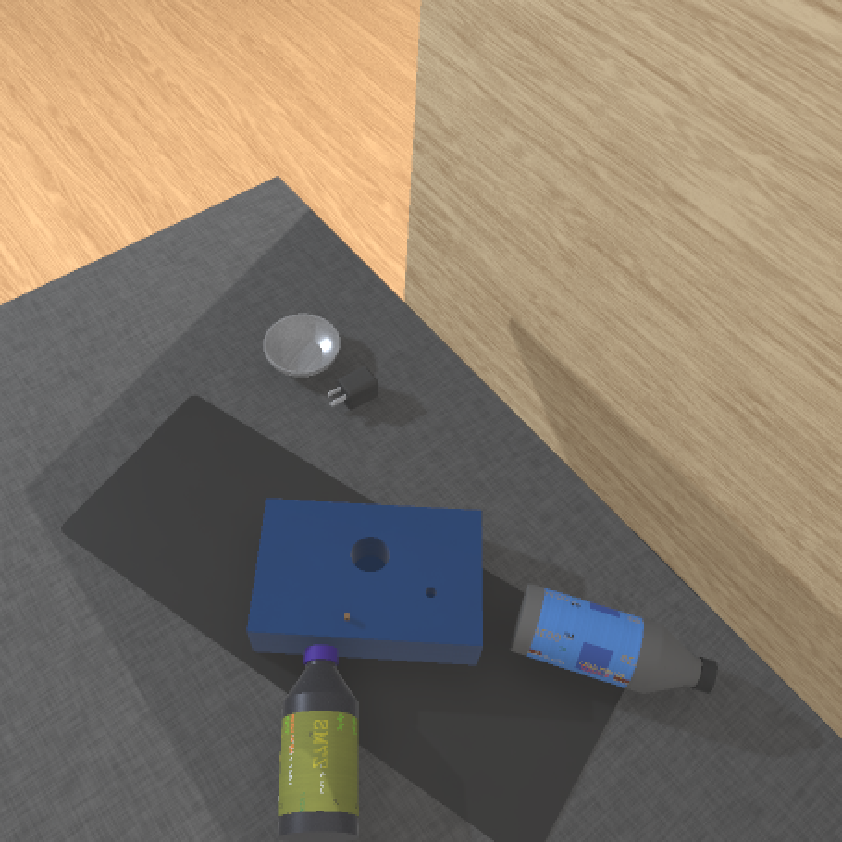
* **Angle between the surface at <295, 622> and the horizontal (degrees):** 0 degrees
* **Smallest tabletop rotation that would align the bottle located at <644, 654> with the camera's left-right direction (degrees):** 17 degrees
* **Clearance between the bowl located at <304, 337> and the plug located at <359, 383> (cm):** 2.6cm
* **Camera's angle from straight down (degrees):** 35 degrees
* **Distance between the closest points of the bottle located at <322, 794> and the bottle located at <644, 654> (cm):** 14.8cm
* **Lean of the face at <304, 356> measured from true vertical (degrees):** 90 degrees
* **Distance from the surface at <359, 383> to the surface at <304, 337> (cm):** 11.7cm
